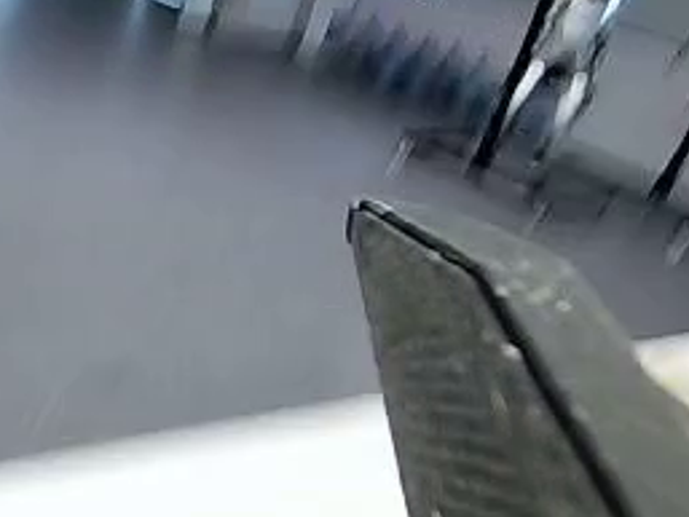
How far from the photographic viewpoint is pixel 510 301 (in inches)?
2.85

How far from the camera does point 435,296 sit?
8.2 centimetres

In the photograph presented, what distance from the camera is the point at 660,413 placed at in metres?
0.066

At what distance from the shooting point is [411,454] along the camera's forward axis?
3.51 inches

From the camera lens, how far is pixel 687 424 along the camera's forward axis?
6.6 centimetres

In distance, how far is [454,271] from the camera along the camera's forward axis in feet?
0.256
